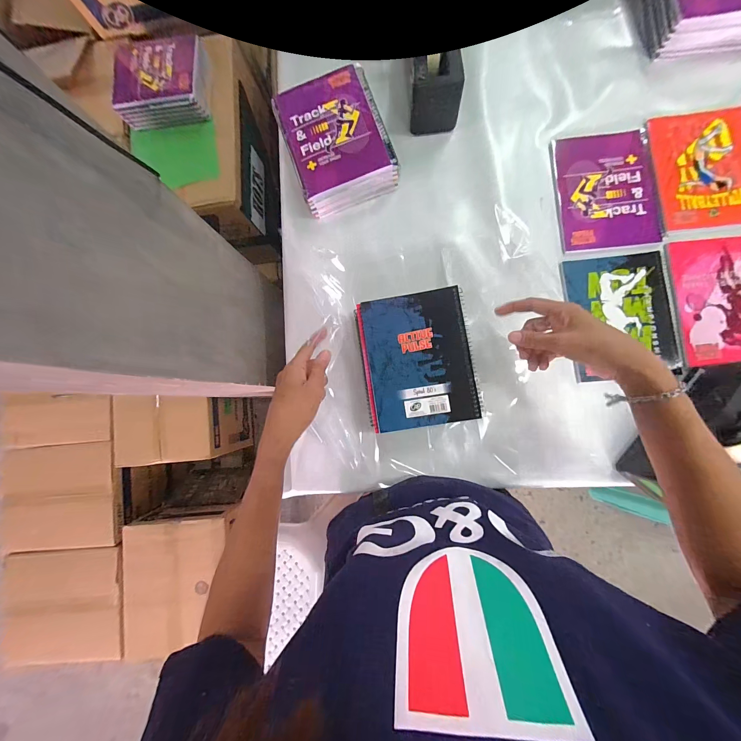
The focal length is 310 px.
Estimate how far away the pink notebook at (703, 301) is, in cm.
47.3
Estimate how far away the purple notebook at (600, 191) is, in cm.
51.4
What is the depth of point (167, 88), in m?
0.646
